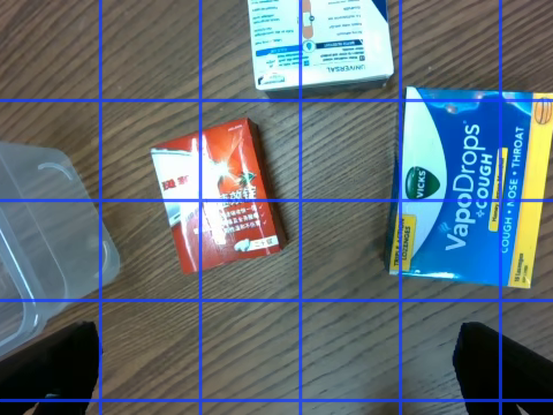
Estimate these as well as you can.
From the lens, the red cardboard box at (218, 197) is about 23.7 cm away.
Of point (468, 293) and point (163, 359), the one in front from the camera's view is point (468, 293).
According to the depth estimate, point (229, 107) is 26.3 cm from the camera.
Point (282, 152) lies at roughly 26.0 cm from the camera.
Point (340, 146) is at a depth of 25.3 cm.
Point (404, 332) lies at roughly 25.7 cm from the camera.
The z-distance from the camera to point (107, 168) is 28.3 cm.
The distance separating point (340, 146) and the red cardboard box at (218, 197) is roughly 8.8 cm.
